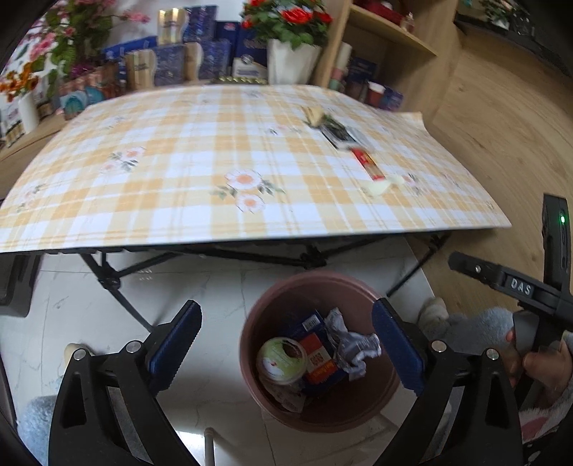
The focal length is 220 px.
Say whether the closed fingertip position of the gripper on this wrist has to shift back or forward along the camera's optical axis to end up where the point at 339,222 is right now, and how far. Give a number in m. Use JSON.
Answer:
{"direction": "forward", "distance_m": 0.088}

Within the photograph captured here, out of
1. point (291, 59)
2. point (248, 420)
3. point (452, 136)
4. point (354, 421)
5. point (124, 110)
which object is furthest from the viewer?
point (452, 136)

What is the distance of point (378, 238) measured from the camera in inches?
9.12

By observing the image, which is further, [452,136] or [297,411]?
[452,136]

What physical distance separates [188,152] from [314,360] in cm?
39.0

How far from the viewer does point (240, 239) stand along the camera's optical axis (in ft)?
0.600

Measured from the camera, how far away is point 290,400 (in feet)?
1.032

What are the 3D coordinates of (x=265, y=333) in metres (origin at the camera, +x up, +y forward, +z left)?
(-0.172, 0.374, 0.035)

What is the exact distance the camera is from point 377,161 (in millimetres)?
337

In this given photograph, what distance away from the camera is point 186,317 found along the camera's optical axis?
0.089 m

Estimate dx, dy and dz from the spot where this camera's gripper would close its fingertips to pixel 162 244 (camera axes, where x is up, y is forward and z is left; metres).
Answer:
(0.030, 0.034, 0.102)

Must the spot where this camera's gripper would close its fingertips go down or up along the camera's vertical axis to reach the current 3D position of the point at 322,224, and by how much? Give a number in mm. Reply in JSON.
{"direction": "up", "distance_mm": 48}

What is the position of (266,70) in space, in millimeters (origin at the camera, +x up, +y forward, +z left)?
(690, 713, 75)

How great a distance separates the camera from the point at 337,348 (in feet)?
1.175

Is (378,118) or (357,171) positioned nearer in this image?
(357,171)

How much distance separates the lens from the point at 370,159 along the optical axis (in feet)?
1.039

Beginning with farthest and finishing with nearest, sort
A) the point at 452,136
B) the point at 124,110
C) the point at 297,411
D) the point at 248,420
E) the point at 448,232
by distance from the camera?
the point at 452,136 → the point at 248,420 → the point at 124,110 → the point at 297,411 → the point at 448,232

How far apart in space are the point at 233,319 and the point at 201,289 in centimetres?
13.9

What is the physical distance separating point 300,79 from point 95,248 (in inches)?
28.27

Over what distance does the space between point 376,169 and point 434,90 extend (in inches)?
29.12

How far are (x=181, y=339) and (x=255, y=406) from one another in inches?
21.84

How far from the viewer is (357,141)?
0.328 meters

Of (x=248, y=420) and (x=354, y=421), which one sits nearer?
(x=354, y=421)

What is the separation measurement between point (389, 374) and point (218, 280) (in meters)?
0.562

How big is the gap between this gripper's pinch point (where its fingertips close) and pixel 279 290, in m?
0.211

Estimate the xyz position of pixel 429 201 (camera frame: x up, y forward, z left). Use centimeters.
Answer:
(6.0, 29.8, -23.4)

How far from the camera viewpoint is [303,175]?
259 mm
